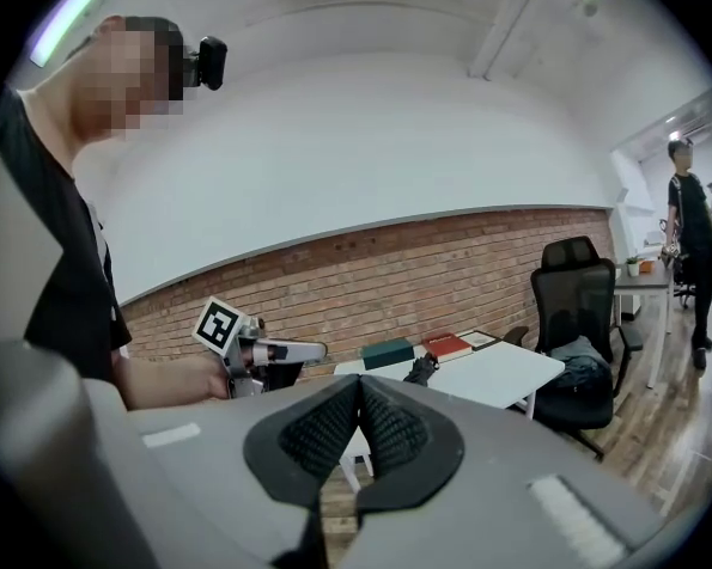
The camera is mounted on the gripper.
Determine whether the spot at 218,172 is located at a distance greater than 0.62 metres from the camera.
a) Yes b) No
a
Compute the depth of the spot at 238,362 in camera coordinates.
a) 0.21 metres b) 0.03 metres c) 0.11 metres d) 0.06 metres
a
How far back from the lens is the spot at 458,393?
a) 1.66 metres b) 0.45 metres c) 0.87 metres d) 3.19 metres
b
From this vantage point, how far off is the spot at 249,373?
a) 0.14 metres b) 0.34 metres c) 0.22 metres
c
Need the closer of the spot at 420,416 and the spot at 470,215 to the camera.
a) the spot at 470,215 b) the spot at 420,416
b
